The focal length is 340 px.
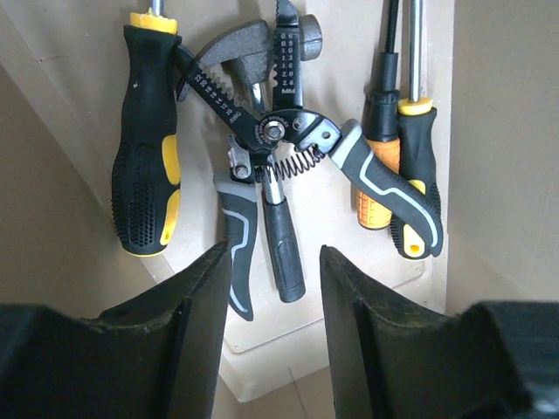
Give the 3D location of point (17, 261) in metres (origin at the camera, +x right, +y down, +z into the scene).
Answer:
(-0.074, 0.014, 0.095)

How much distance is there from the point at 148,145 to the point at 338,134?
0.08 m

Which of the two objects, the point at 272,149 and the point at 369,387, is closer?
the point at 369,387

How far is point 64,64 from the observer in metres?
0.13

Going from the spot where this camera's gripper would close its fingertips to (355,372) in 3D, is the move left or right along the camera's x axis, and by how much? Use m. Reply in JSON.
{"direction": "right", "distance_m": 0.020}

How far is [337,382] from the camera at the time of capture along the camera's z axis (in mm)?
101

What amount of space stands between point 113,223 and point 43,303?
0.220 ft

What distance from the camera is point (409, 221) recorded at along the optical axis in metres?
0.18

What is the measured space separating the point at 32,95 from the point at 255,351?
0.22 m

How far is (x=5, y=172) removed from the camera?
0.10 m

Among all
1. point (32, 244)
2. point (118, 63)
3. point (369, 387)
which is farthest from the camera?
point (118, 63)

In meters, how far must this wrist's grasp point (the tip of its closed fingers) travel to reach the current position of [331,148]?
0.05

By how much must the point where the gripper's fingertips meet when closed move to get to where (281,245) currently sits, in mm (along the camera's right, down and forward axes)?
(3, 3, 49)

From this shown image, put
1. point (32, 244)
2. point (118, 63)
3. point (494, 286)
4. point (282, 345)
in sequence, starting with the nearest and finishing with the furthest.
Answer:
point (32, 244) → point (118, 63) → point (494, 286) → point (282, 345)

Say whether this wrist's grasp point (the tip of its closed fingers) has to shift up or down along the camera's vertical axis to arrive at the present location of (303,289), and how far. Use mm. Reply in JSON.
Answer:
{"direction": "down", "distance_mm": 35}

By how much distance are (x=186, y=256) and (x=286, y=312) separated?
0.09 meters

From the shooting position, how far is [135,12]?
13.0 centimetres

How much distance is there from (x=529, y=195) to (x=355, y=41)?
4.37 inches

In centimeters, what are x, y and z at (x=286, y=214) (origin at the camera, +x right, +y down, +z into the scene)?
(0.3, 0.2, 18.9)

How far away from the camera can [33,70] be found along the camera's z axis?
129mm

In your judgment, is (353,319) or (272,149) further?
(272,149)

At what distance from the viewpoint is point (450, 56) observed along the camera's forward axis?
17.1cm

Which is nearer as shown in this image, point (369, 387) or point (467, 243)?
point (369, 387)

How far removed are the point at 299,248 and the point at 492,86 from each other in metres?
0.13

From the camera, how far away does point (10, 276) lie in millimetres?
90

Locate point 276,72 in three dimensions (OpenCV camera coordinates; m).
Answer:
(-0.002, -0.060, 0.148)

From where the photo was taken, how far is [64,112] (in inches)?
5.48
